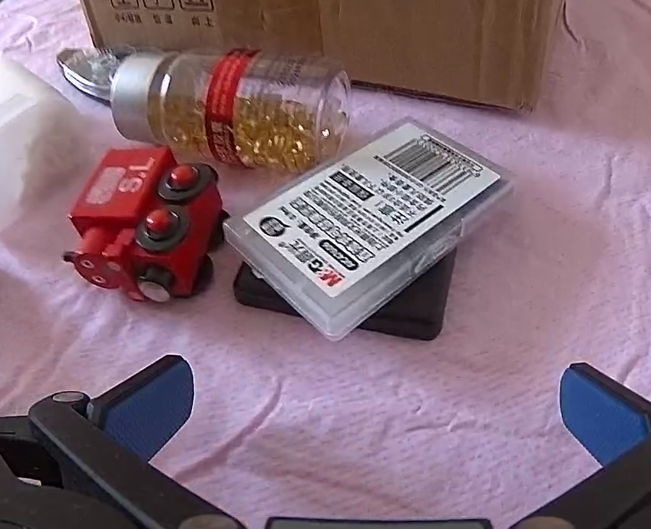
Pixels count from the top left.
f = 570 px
**Question:** Which one is closer to the lens, the point at [365, 105] or the point at [71, 362], in this image?
**Answer:** That would be the point at [71, 362].

**Question:** Given the point at [301, 268] and the point at [130, 400], return the one closer to the camera.
**Answer:** Looks like the point at [130, 400].

**Question:** Work out how far the point at [607, 307] is from the camera's viewpoint. I need it in cm.
**Answer:** Its depth is about 17.3cm.

**Question:** Along the viewing direction, how far away is the point at [635, 332] in cm?
**Answer:** Maybe 16.5cm.

**Question:** Work out how far the point at [635, 332] is from the point at [301, 268]. I need it in cm.
**Answer:** Somewhere around 10.9cm.

**Question:** distance from the point at [71, 362] to the point at [130, 400] in cm?
**Answer:** Somewhere around 8.4cm.

**Question:** depth of the point at [423, 130]
I need it in cm.
**Answer:** The depth is 20.9cm.

**Question:** Calculate the distance from the point at [423, 130] to the point at [365, 105]. I need it in cm.
**Answer:** That's roughly 5.0cm.

